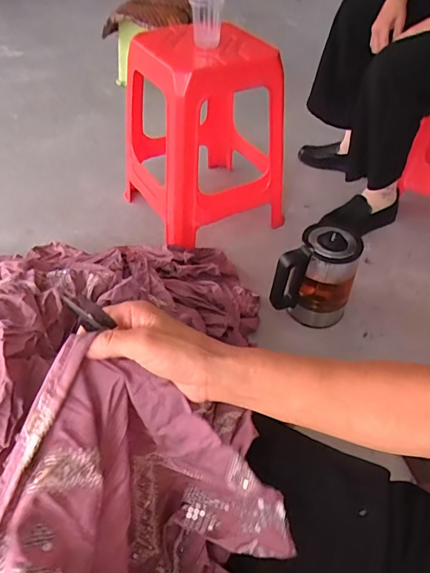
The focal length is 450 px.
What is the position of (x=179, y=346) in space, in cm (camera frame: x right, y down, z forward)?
(-2.5, 4.2, 31.3)

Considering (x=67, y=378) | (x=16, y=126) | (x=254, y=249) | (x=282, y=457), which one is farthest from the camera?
(x=16, y=126)

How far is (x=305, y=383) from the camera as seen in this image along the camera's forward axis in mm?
330

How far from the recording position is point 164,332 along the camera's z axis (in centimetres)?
31.9

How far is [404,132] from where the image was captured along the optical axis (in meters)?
1.10

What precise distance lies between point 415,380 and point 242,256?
82.7cm

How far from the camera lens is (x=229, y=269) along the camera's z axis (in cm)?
106.2

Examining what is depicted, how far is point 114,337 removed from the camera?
0.32 m

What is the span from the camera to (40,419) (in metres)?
0.30

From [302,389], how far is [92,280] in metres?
0.48

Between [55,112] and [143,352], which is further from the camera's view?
[55,112]

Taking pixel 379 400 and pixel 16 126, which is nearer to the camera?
pixel 379 400

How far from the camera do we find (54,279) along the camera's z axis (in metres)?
0.72

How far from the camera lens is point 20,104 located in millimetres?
1605

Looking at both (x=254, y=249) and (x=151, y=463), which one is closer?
(x=151, y=463)

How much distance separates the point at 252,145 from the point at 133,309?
990 millimetres

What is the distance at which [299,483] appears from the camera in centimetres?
48.8

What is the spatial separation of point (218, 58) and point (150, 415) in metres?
0.78

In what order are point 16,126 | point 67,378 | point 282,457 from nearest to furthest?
point 67,378 → point 282,457 → point 16,126

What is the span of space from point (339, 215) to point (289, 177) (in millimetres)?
264

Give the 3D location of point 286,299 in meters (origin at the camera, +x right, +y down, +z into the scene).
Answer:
(0.152, 0.028, 0.952)

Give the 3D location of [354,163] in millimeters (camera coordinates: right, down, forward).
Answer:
(403, -358, 1299)

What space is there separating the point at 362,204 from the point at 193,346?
0.98 metres
